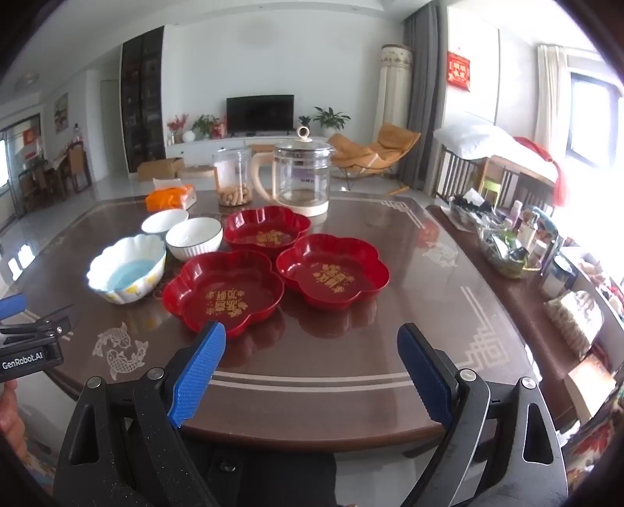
### For the log: distance between the surface at (295, 52) and the surface at (410, 92)?
1.45 meters

### Which one is closer to the lens, the surface at (295, 52) or the surface at (303, 275), in this image?
the surface at (303, 275)

### Depth of the surface at (236, 436) from the viewer?
0.19 meters

### How far apart are the surface at (193, 350) and the surface at (474, 171) in real space, point to point?
2.16 meters

### What distance separates the surface at (193, 350) from the camera?
0.08 meters

### Would you say the surface at (410, 92) sits under 1.5 meters away from the camera?
no

